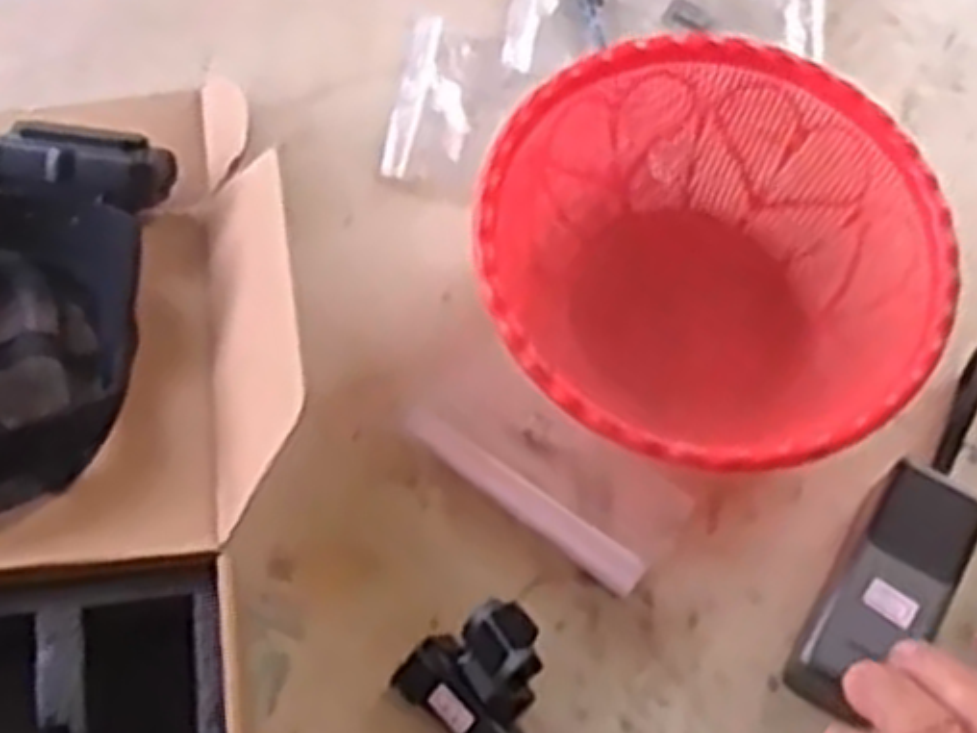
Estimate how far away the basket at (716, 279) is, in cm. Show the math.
Opposite edges: (474, 252), (959, 252)
Real span ≈ 27.6 cm
Apparent span = 959 - 474 = 485 px
Focal length ≈ 1460 px
Distance from the camera = focal length · real span / apparent span = 1460 · 27.6 / 485 = 83.1 cm
